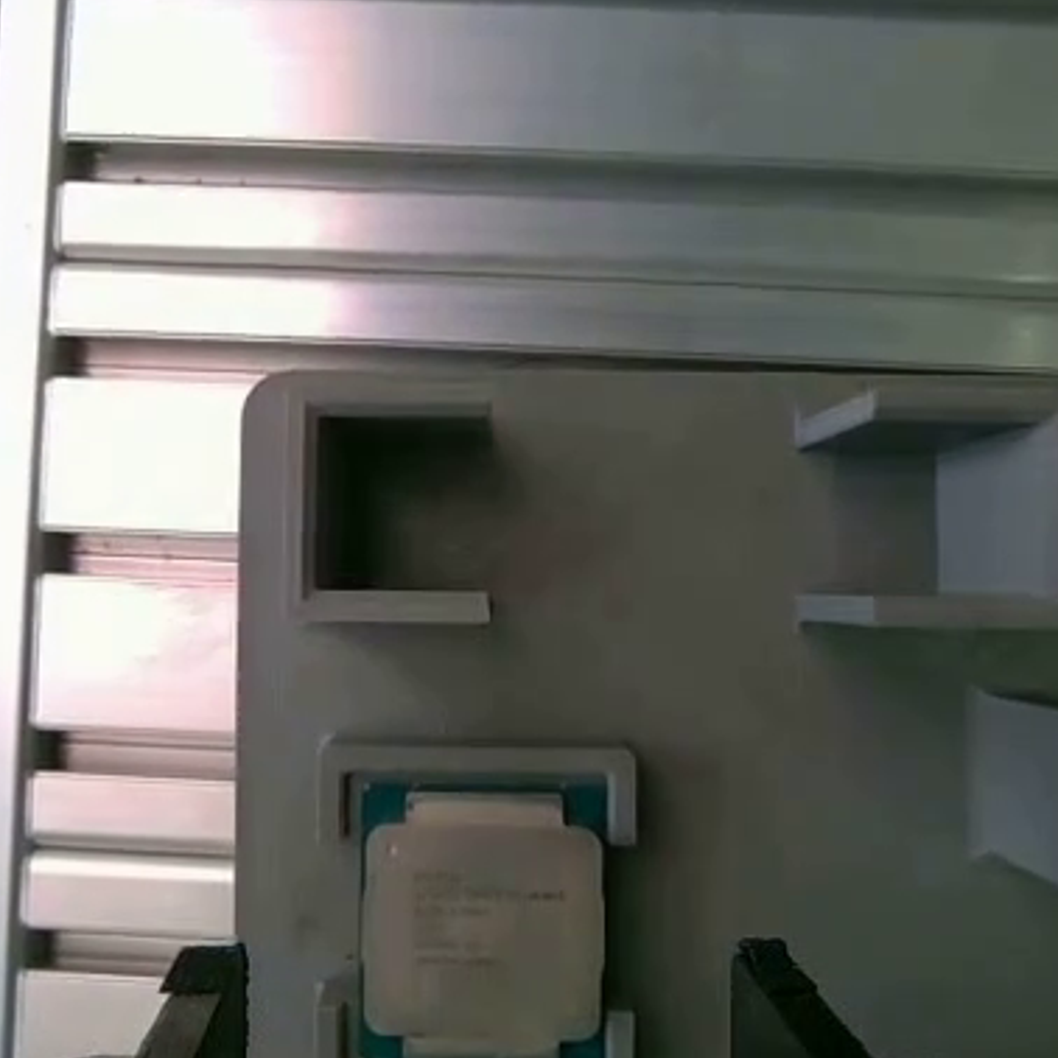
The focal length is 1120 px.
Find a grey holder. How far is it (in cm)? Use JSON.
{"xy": [958, 477], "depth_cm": 20.5}
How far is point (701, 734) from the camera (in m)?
0.21
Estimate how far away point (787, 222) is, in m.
0.22
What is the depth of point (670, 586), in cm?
21.4
